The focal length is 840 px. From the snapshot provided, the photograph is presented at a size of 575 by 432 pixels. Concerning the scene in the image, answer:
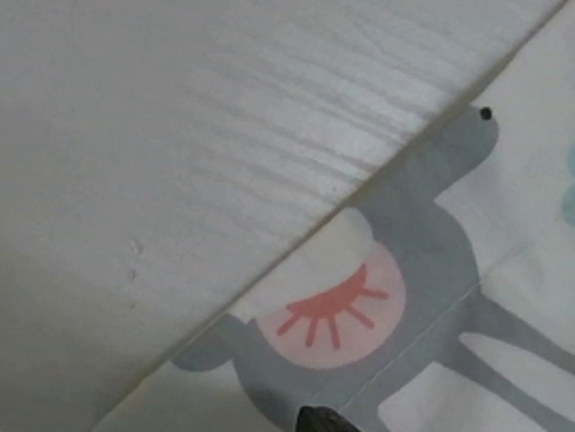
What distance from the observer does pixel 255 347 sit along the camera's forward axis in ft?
0.496

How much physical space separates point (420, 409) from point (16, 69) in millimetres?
95

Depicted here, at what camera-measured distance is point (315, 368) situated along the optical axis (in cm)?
15.3

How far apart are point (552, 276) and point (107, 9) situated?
0.093m

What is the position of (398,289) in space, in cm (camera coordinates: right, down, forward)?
(2.0, 1.4, 15.5)

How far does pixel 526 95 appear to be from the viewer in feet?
0.518

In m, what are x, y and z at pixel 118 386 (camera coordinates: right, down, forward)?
(-0.031, 0.031, 0.147)

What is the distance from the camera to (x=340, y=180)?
0.153m

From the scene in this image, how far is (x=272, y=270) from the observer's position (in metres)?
0.151

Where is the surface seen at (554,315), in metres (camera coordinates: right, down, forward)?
(0.049, 0.019, 0.160)

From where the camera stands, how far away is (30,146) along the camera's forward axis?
0.143 meters

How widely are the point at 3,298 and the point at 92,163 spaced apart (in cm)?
2.9

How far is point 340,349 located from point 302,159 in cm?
3.5

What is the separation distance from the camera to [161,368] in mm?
148

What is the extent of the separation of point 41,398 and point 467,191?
0.085m

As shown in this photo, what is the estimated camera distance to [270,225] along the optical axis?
0.496ft

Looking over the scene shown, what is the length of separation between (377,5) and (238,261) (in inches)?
1.98

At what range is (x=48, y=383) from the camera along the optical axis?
145 mm
